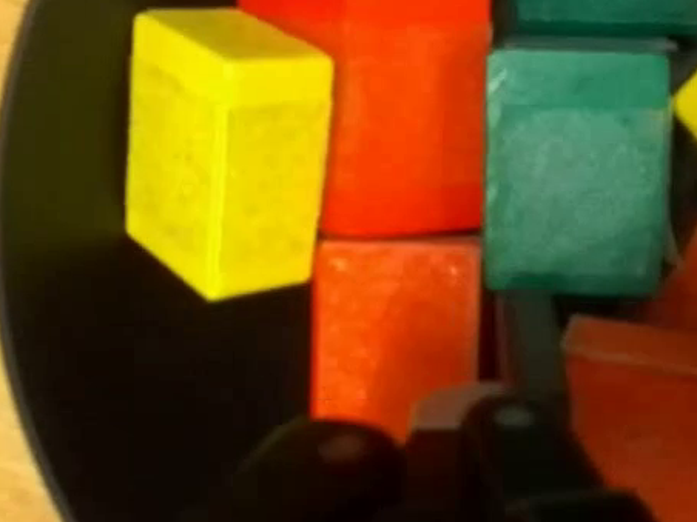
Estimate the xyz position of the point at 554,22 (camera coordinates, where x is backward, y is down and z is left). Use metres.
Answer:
(-0.183, -0.039, -0.034)

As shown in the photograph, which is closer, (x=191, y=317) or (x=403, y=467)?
(x=403, y=467)

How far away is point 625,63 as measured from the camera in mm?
167

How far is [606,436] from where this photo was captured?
154 mm

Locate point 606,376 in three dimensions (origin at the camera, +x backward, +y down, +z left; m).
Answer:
(-0.152, 0.016, -0.035)

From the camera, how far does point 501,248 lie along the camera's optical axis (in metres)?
0.17

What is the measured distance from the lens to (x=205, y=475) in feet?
0.65

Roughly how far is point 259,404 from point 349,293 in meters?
0.04

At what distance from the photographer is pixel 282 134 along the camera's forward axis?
16.8cm

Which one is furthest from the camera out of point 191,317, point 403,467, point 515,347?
point 191,317

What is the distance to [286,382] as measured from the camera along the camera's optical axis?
8.32 inches

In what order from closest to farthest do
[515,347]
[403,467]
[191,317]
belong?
[403,467] < [515,347] < [191,317]

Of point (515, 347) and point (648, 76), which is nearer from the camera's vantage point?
point (515, 347)

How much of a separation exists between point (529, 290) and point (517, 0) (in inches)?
1.85

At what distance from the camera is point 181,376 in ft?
0.65

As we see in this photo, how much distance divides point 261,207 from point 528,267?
42 millimetres

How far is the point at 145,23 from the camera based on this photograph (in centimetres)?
17.3

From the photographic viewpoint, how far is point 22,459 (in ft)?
0.81

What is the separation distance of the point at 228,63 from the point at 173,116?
16mm

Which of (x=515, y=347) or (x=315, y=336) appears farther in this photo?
(x=315, y=336)

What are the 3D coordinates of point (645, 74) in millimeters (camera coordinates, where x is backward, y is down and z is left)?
(-167, -28, -45)

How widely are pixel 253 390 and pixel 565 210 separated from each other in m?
0.07

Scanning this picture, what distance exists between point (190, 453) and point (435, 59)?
7.8cm
